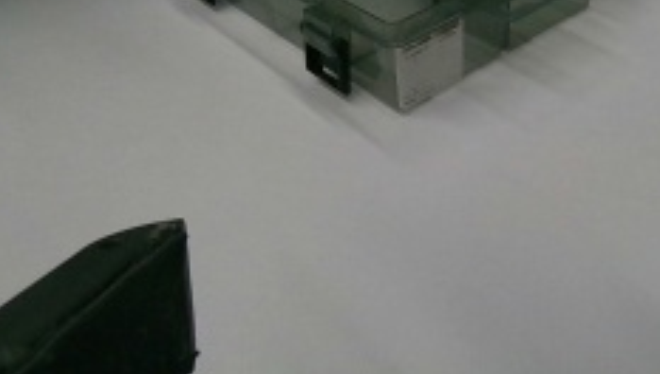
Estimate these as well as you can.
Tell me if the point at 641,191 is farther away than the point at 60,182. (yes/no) No.
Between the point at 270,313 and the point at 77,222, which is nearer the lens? point at 270,313
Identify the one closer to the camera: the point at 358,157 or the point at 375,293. point at 375,293
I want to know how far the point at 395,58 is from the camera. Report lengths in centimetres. 23.3
